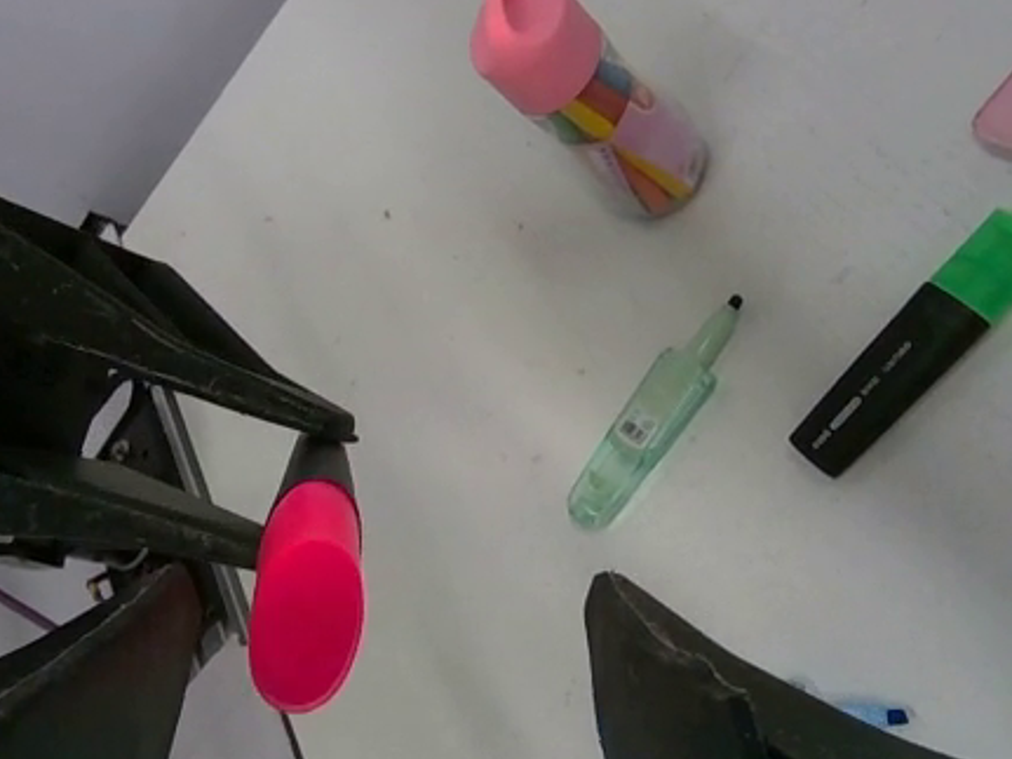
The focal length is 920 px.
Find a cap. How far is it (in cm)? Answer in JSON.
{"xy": [308, 600], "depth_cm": 12.6}
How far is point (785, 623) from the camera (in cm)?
34.2
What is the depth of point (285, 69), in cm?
65.9
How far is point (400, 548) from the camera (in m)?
0.48
